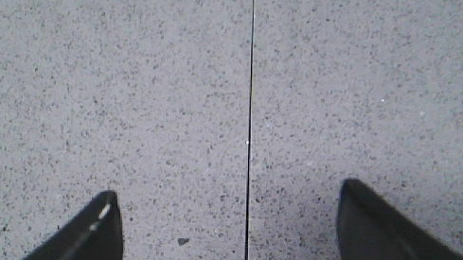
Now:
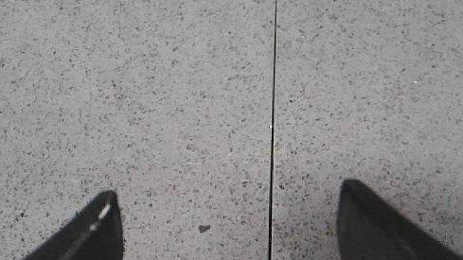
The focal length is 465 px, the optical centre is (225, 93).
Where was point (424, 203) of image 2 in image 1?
hidden
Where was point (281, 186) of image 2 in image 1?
[257, 200]
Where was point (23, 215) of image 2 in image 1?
[5, 229]
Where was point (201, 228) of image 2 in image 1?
[180, 241]
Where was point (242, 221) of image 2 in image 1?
[220, 234]
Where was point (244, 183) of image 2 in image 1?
[222, 197]
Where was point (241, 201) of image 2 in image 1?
[219, 215]
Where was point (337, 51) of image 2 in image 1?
[310, 70]
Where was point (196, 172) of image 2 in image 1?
[175, 186]
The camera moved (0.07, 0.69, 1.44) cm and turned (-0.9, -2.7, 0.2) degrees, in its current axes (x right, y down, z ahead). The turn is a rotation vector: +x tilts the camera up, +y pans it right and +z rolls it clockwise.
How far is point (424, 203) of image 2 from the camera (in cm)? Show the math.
Match in image 1: hidden, so can't triangulate
Depth by eye ≈ 28.0 cm
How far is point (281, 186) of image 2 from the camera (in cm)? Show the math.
Match in image 1: (257, 200)
Lens distortion: small
Without the rotation = (257, 200) rotated by (0.9, 2.7, -0.2) degrees = (279, 193)
Disparity in y = 193 - 186 = 7 px, too small to triangulate
Depth by eye ≈ 29.6 cm
